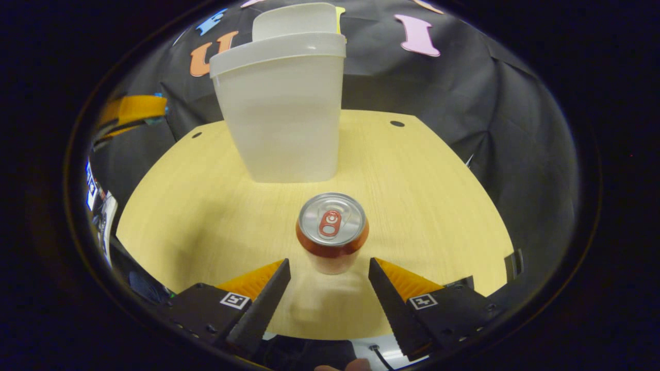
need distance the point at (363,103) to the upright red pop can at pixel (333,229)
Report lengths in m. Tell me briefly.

About 0.646 m.

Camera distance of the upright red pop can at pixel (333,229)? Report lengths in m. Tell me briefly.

0.119 m or so.

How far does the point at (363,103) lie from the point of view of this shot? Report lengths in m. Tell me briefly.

About 0.574 m from the camera.

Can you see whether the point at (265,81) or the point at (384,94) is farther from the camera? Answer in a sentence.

The point at (384,94), it's more distant.

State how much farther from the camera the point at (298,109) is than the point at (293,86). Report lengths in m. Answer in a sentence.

That's about 0.029 m.

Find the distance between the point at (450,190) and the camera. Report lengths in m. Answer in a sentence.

I'd say 0.279 m.

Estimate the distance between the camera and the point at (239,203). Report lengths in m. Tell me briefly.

Approximately 0.267 m.

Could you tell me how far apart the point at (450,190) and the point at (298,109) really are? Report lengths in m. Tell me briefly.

Estimated: 0.333 m.

